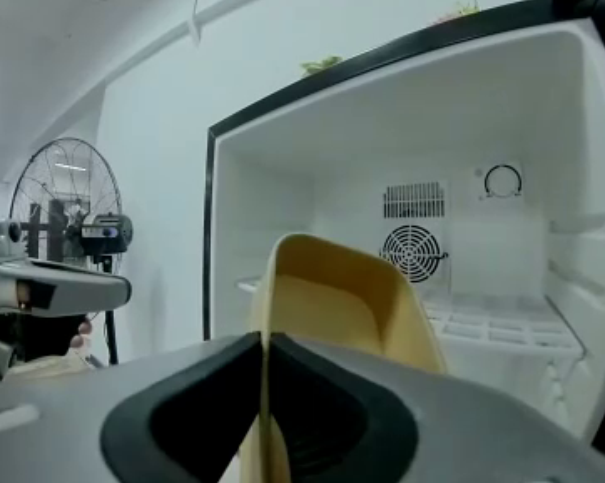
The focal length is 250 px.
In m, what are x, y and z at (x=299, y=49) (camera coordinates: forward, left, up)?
(0.742, -0.009, 0.671)

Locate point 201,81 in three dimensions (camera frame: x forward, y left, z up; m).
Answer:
(0.912, 0.430, 0.702)

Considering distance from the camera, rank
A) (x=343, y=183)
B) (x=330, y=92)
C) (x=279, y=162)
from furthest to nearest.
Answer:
(x=343, y=183) → (x=279, y=162) → (x=330, y=92)

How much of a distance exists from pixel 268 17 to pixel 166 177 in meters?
0.820

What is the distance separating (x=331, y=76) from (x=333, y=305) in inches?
7.18

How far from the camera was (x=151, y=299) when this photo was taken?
106.4 cm

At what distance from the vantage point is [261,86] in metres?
0.803

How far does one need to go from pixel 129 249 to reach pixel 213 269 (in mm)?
1137

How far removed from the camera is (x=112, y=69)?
1.143 metres

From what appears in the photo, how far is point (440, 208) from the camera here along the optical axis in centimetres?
32.4

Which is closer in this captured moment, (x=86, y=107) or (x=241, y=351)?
(x=241, y=351)

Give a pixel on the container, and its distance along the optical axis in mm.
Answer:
[343, 296], 185 mm

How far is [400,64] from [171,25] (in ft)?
4.804

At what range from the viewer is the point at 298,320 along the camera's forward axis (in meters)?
0.163

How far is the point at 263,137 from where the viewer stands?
0.280 metres

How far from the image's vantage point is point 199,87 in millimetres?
915

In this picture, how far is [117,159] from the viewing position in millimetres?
1192

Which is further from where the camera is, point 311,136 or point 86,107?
point 86,107
